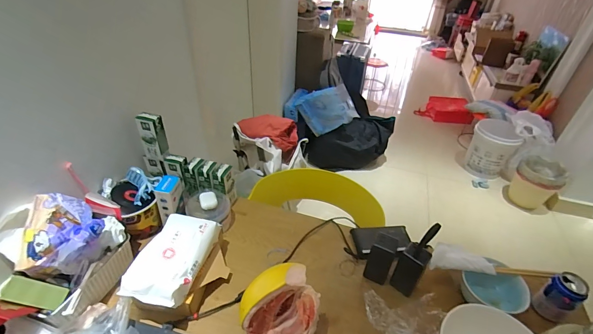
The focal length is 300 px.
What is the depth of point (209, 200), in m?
0.829
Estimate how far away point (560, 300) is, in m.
0.661
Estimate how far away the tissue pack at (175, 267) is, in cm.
67.5
